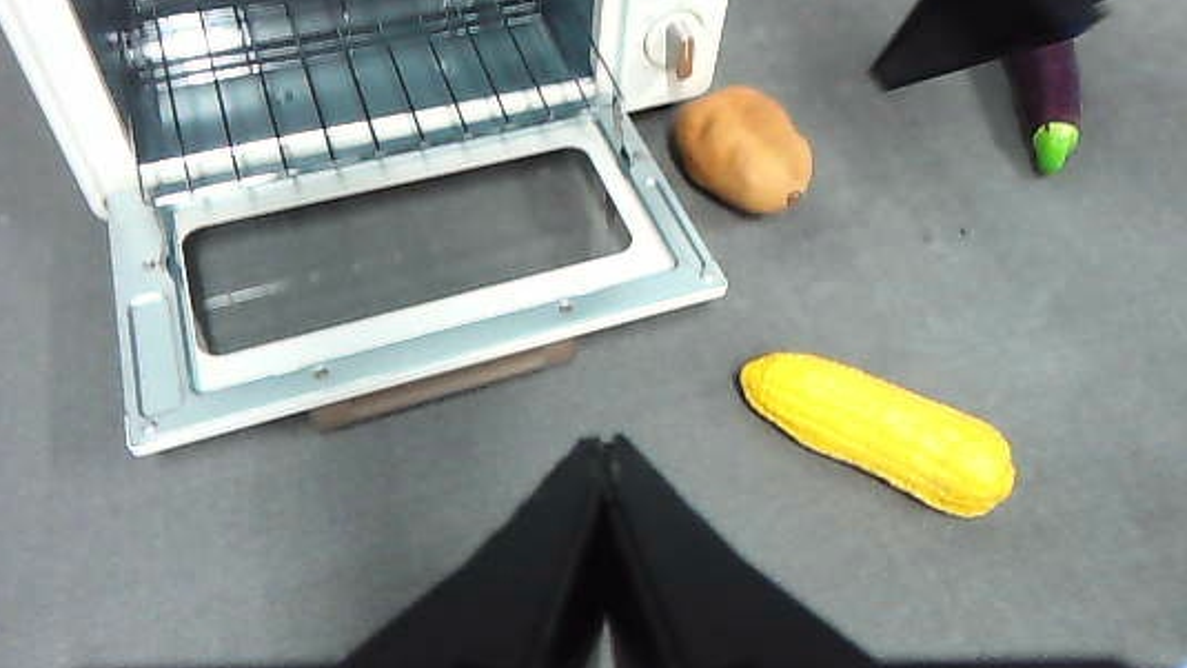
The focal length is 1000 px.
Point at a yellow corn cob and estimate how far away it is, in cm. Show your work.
Pixel: (919, 442)
Opposite edges: (747, 364), (1009, 488)
Apparent size = √((1009 - 747)² + (488 - 364)²) = 290 px
Physical size ≈ 13.4 cm
Distance from the camera = focal length · physical size / apparent size = 1000 · 13.4 / 290 = 46.2 cm
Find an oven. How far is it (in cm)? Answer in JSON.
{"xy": [342, 47], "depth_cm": 62.0}
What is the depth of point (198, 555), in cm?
46.1
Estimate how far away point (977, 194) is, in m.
0.629
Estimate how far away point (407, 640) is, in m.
0.082
